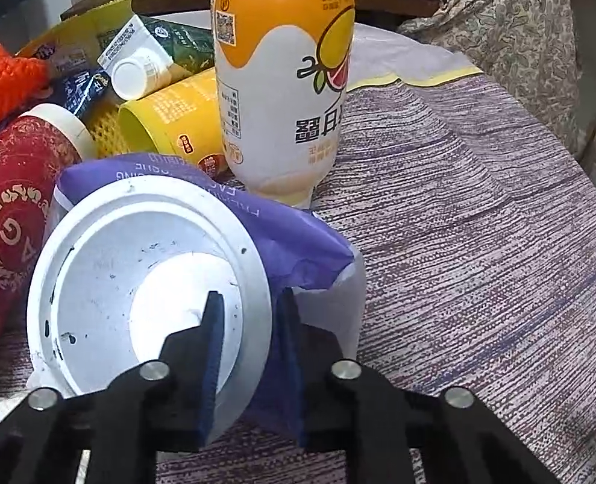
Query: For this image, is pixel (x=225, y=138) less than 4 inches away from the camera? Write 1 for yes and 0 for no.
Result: 0
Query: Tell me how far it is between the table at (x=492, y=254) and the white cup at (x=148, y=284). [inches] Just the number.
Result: 7.8
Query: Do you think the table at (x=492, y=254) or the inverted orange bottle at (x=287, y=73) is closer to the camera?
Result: inverted orange bottle
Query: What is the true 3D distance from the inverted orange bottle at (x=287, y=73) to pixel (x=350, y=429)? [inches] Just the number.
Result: 4.7
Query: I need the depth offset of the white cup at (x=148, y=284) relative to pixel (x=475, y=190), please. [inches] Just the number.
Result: -4.0
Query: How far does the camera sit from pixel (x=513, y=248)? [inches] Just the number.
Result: 8.5
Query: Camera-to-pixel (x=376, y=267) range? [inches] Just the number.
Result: 7.9
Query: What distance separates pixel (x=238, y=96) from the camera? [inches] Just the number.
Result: 5.6
